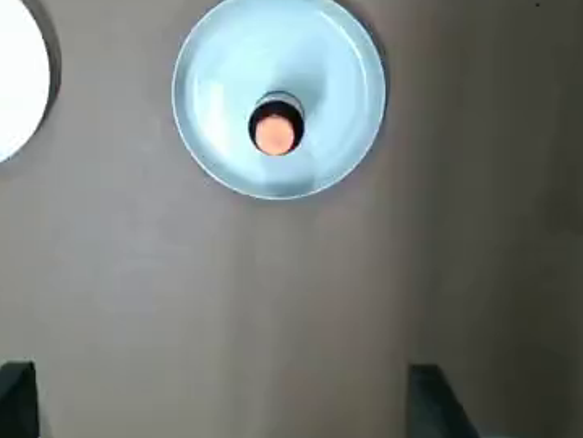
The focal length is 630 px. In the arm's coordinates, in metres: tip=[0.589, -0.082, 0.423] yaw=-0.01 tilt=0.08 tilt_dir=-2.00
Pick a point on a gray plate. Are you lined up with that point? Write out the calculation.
Gray plate: pixel (339, 41)
Spot straight below the gripper: (269, 152)
Gap right in the image ≈ 0.057 m
Gap up in the image ≈ 0.082 m
Image right, in the arm's axes = (cos(yaw), sin(yaw)) = (cos(-0.01), sin(-0.01)) = (1.000, -0.010)
Image up, in the arm's axes = (-sin(yaw), cos(yaw)) = (0.010, 1.000)
Move = gap right × image right + gap up × image up = 0.057 × (1.000, -0.010) + 0.082 × (0.010, 1.000) = (0.058, 0.081) m
New position = tip + move = (0.589, -0.082) + (0.058, 0.081) = (0.647, -0.001) m
Length of the move = √(0.058² + 0.081²) = 0.100 m
Lined up (within 0.02 m)? 0.100 ≥ 0.02, so no
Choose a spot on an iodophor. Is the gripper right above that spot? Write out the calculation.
Iodophor: pixel (277, 125)
Spot straight below the gripper: (269, 152)
Gap right in the image ≈ 0.007 m
Gap up in the image ≈ 0.020 m
Image right, in the arm's axes = (cos(yaw), sin(yaw)) = (cos(-0.01), sin(-0.01)) = (1.000, -0.010)
Image up, in the arm's axes = (-sin(yaw), cos(yaw)) = (0.010, 1.000)
Move = gap right × image right + gap up × image up = 0.007 × (1.000, -0.010) + 0.020 × (0.010, 1.000) = (0.007, 0.020) m
New position = tip + move = (0.589, -0.082) + (0.007, 0.020) = (0.596, -0.062) m
Length of the move = √(0.007² + 0.020²) = 0.021 m
Lined up (within 0.02 m)? 0.021 ≥ 0.02, so no
